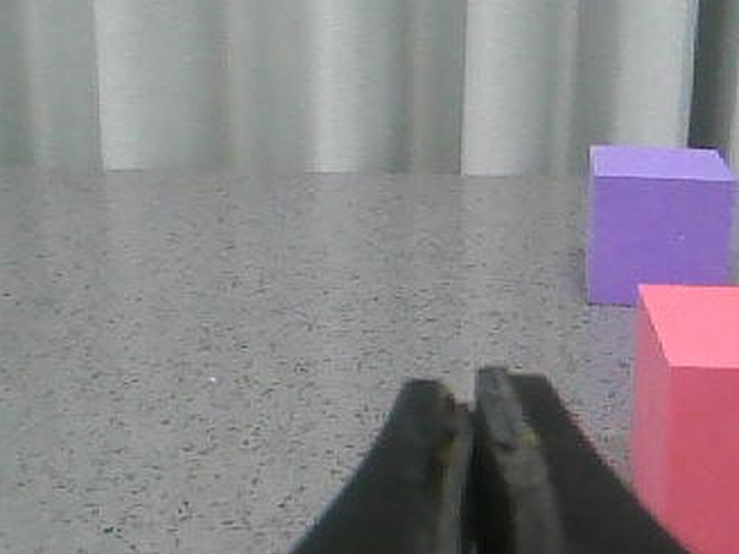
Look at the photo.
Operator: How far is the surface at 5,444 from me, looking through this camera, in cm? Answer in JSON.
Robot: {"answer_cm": 37.8}
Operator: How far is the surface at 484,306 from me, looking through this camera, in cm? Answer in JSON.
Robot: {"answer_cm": 48.8}
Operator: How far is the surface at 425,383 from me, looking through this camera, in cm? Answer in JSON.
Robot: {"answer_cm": 11.2}
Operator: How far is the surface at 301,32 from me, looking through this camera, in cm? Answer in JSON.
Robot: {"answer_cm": 71.0}
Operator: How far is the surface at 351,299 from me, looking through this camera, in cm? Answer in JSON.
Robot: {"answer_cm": 49.9}
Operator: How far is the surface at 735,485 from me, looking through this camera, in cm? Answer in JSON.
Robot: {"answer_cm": 29.1}
